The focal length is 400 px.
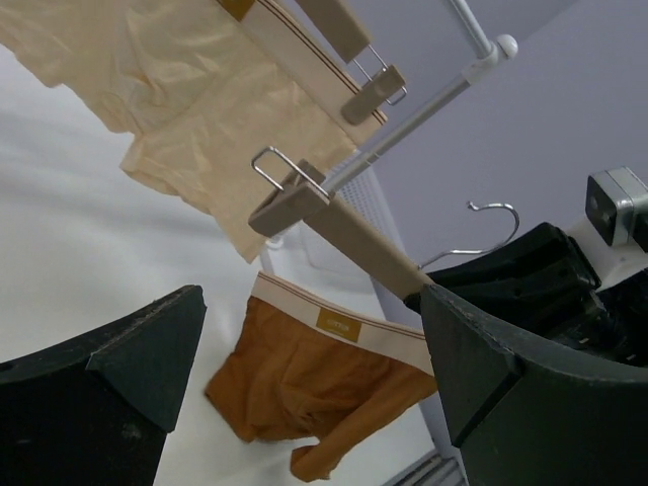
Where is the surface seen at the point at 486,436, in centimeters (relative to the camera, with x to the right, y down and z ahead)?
(3.7, 4.4, 9.2)

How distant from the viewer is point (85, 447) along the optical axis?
0.078 metres

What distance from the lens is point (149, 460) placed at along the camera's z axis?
105 mm

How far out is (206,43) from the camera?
12.64 inches

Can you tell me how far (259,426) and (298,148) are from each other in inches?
13.48

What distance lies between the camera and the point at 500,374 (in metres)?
0.084

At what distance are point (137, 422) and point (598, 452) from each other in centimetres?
9.8

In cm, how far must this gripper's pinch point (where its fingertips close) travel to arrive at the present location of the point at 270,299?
35.5

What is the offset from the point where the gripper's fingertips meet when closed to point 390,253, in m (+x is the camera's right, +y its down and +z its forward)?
(0.049, -0.013, 0.120)

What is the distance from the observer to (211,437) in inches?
18.43

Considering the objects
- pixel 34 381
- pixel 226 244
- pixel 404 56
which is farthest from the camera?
pixel 404 56

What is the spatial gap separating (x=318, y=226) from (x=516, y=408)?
7.25 inches

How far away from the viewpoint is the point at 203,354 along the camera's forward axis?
0.511 metres

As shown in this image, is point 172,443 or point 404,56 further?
point 404,56

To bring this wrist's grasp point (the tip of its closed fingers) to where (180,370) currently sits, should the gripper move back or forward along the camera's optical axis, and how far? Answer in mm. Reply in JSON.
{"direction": "back", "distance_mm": 22}

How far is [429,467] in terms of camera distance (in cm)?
77.6

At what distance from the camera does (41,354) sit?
0.276ft

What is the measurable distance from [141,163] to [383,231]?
630 millimetres

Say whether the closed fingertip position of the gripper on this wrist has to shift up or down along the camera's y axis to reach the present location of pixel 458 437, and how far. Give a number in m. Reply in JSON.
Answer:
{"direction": "down", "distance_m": 0.037}

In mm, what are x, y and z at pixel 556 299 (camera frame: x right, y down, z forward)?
(159, 35, 272)

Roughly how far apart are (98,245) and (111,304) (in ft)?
0.248

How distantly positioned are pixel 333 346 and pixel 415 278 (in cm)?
17.5

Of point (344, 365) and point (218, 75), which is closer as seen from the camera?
point (218, 75)

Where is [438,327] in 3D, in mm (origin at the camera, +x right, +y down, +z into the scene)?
(36, 26, 128)

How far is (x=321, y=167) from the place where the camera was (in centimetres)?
35.9

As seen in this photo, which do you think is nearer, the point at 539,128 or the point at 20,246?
the point at 20,246

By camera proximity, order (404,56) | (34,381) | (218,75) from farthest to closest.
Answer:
(404,56)
(218,75)
(34,381)
